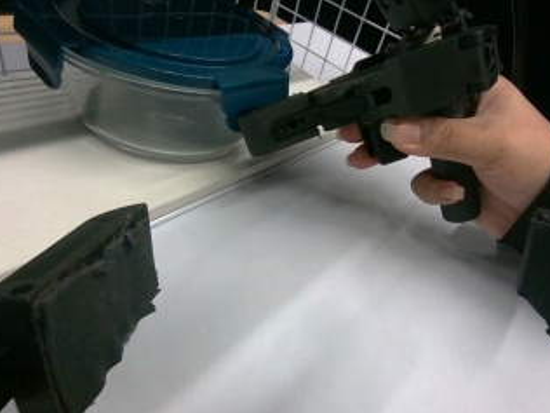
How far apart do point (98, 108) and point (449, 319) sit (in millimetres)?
238

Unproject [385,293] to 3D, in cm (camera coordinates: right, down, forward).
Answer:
(6.7, 5.3, 22.4)

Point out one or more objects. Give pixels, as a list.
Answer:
- glass container (148, 121)

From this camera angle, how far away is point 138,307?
0.270 feet

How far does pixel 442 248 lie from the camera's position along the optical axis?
26.9 centimetres

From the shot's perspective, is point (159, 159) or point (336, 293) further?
point (159, 159)

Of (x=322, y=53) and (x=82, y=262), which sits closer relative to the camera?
(x=82, y=262)

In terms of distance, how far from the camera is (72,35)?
7.69 inches

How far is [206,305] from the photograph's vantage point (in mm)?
191

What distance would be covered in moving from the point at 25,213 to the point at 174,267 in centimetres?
7.5

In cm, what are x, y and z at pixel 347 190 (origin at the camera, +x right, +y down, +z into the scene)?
(5.7, -1.2, 29.1)

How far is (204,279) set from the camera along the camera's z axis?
0.664ft

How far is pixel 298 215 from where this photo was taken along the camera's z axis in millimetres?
257

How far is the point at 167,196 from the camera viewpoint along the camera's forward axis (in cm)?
22.4

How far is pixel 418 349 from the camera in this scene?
0.201 meters

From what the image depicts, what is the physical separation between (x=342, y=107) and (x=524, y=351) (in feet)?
0.599

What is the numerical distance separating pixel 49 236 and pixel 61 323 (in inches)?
5.67

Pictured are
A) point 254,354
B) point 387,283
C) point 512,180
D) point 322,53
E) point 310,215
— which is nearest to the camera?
point 254,354
